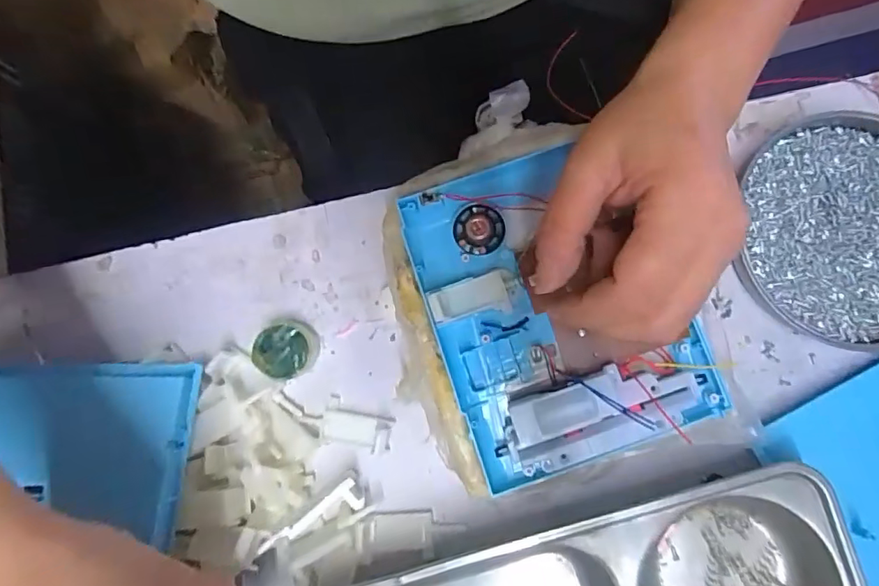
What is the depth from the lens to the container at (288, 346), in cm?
30.9
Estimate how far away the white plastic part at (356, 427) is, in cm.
30.7
